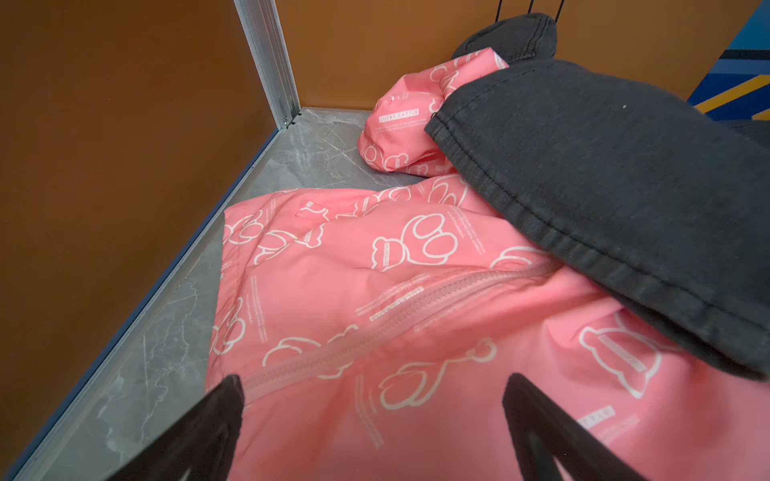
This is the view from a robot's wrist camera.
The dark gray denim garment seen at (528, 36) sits 11.6 inches from the camera.
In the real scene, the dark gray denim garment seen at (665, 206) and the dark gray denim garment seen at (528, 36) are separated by 9.8 inches, point to point.
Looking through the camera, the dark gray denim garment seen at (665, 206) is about 5.4 inches away.
